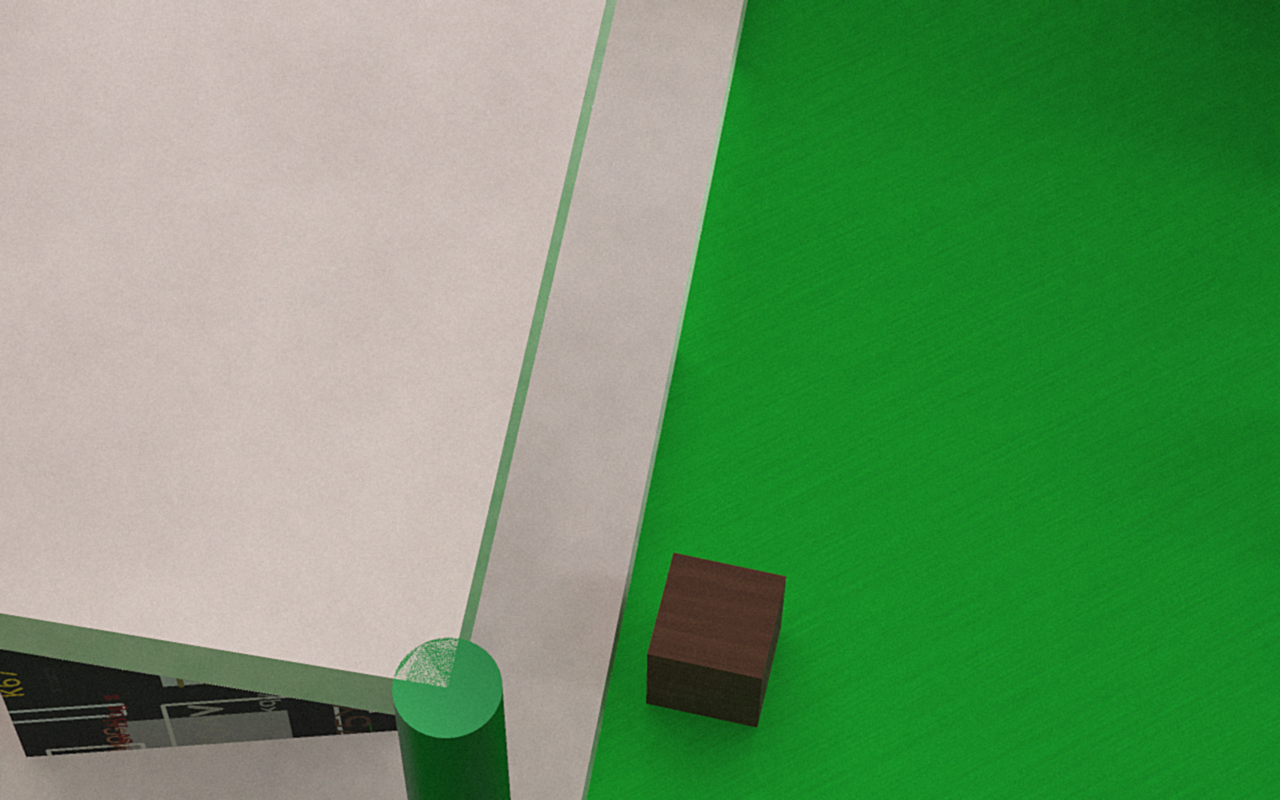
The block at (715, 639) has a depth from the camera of 74cm.
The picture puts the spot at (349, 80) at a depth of 52cm.
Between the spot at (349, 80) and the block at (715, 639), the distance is 26cm.
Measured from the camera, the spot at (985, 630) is 77cm away.
